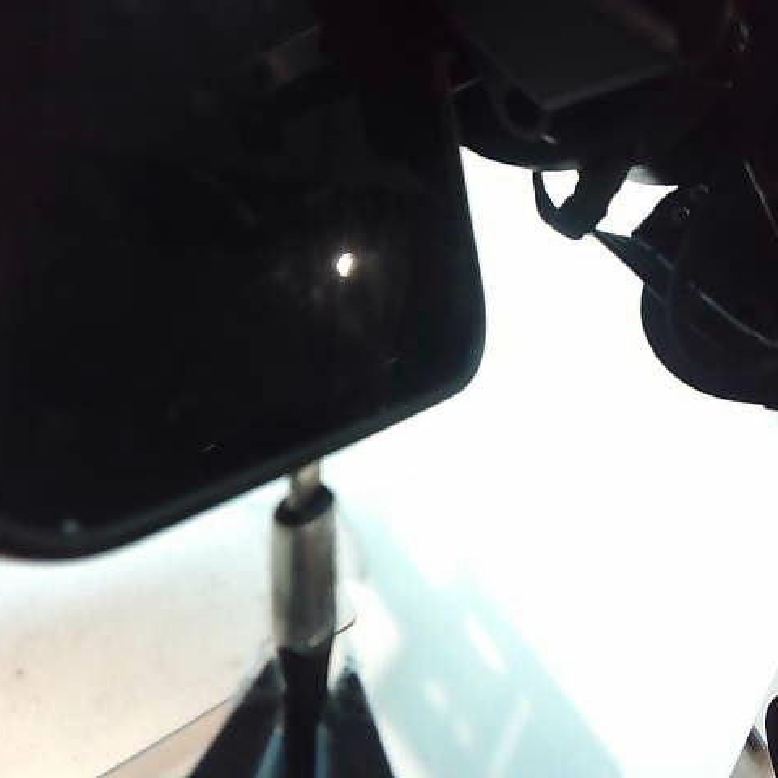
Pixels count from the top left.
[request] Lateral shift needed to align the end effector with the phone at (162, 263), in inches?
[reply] 0.4 to the left
